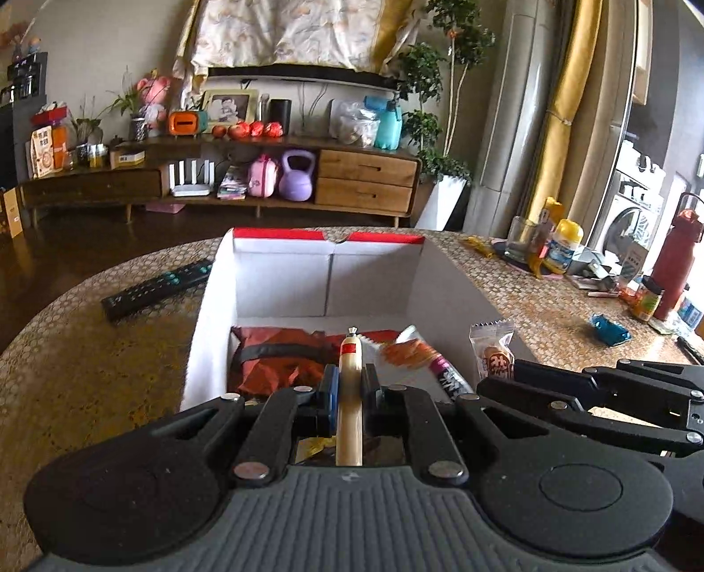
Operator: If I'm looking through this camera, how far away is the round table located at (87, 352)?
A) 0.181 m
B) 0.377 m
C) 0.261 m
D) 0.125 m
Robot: C
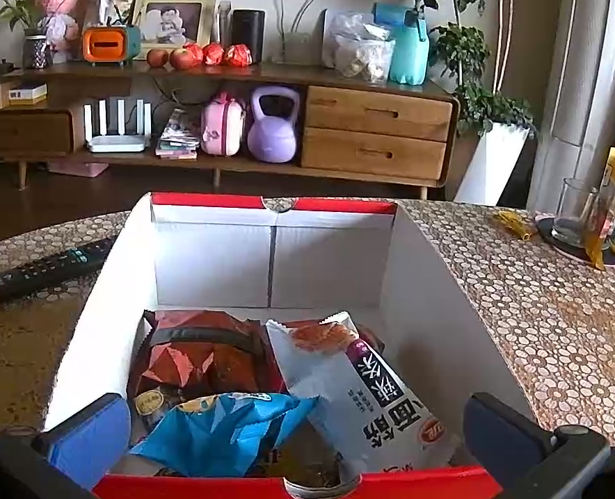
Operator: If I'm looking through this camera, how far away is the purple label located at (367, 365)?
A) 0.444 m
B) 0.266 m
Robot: B
